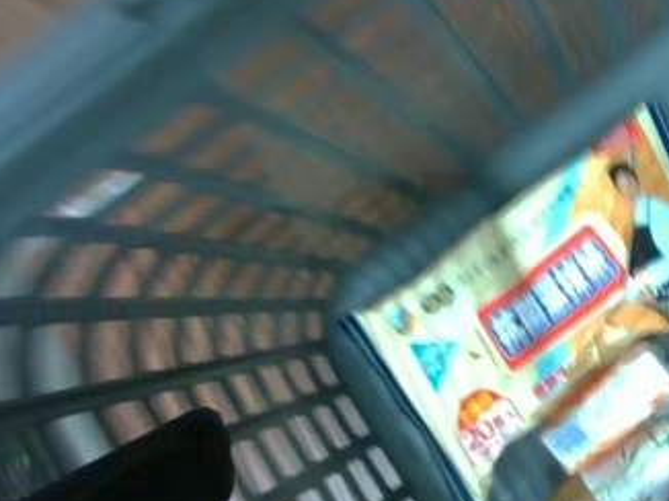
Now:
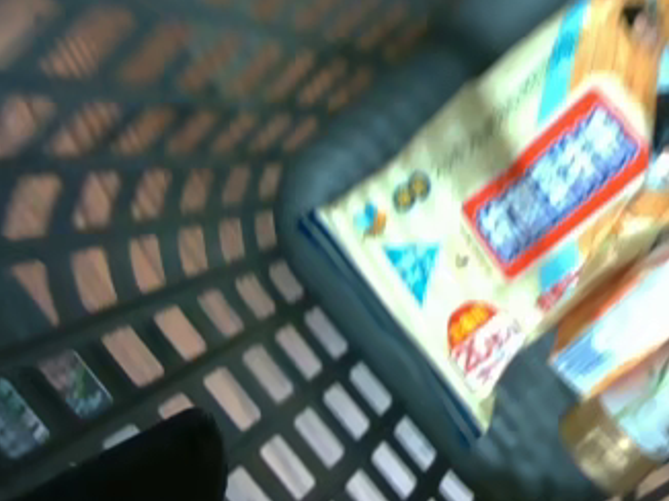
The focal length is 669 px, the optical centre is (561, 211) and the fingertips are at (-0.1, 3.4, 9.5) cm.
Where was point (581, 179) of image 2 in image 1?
[575, 293]
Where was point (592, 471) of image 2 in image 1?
out of view
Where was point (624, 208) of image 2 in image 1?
[608, 316]
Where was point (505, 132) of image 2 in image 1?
[516, 255]
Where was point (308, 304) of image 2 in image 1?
[336, 392]
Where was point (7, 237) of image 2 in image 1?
[103, 298]
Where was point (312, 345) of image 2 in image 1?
[335, 428]
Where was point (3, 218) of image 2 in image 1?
[103, 282]
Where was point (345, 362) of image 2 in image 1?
[361, 444]
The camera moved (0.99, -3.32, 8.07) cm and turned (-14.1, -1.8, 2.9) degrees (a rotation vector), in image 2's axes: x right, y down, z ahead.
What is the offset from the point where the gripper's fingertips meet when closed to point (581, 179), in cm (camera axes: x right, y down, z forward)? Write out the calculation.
In image 1: (575, 293)
Lens distortion: small
Corrected for the turn = (575, 293) rotated by (14.1, 1.8, -2.9) degrees = (596, 126)
Parallax in y = 126 - 179 = -53 px
Pixels from centre = 126 - 211 = -85 px
Depth = (focal length * move down - pixels from centre * move ahead) / parallax = (669 * (-3.32) - (-85) * 8.07) / (-53) = (-2221.08 - (-685.95)) / (-53) = -1535.13 / (-53) = 29.0 cm
Right of the camera = (x - centre x) * depth / focal length = (581 - 561) * 29.0 / 669 = 0.9 cm
Down from the camera = (y - centre y) * depth / focal length = (179 - 211) * 29.0 / 669 = -1.4 cm
From the fingertips = (right, down, depth) - fingertips = (0.9, -1.4, 29.0) - (-0.1, 3.4, 9.5) = (1.0, -4.8, 19.5) cm
Is that point where the fingertips would close? no
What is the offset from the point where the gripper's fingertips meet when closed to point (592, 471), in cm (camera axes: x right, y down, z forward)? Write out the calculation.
In image 1: out of view, so can't triangulate
Depth by eye: about 29.0 cm
Right of the camera = (x - centre x) * depth / focal length = (592 - 561) * 29.0 / 669 = 1.3 cm
Down from the camera = (y - centre y) * depth / focal length = (471 - 211) * 29.0 / 669 = 11.3 cm
From the fingertips = (right, down, depth) - fingertips = (1.3, 11.3, 29.0) - (-0.1, 3.4, 9.5) = (1.4, 7.9, 19.5) cm
Is that point where the fingertips would close? no
